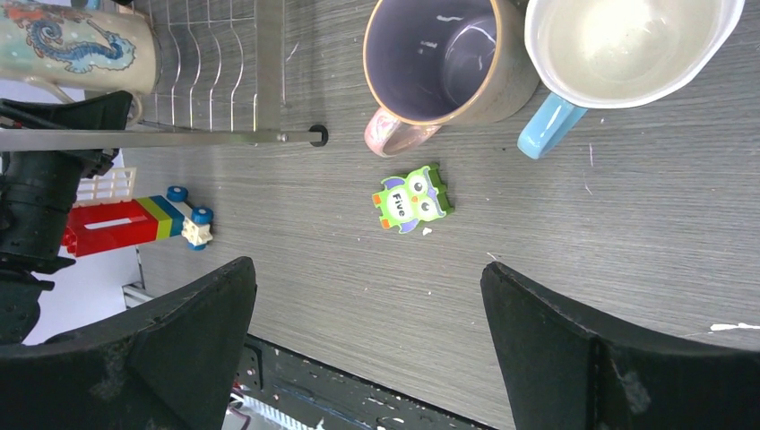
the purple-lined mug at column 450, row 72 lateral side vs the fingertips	Right
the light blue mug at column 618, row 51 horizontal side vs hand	Right
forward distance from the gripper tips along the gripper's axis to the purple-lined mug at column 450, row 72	21.9 cm
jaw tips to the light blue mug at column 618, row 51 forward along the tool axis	16.6 cm
